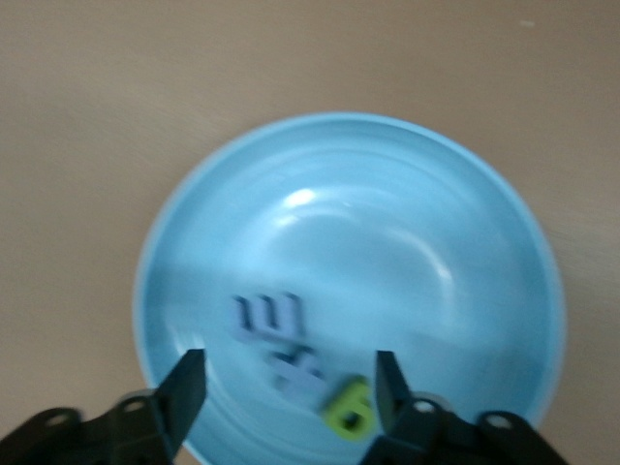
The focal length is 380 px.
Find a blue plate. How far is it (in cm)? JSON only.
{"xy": [410, 252], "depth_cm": 19.0}
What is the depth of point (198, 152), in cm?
19.9
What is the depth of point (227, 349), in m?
0.202
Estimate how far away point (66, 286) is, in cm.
21.2
